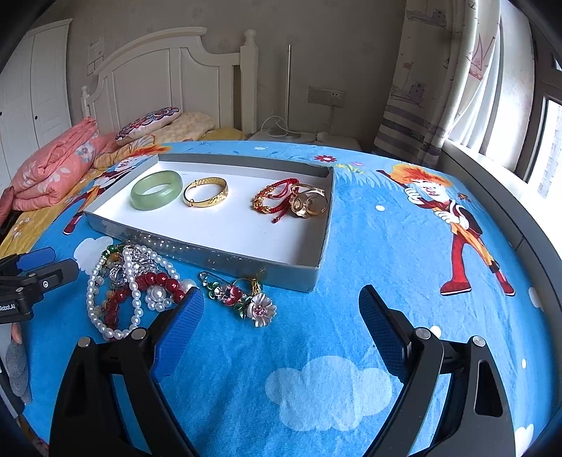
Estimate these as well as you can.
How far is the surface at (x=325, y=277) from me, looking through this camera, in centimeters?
About 17.7 cm.

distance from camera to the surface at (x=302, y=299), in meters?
About 0.161 m.

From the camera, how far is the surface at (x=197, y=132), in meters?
About 0.898 m.

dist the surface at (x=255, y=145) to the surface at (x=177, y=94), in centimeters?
About 97.6 cm.

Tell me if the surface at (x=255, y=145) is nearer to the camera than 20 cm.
No.

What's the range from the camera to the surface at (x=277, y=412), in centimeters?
About 9.7 cm.

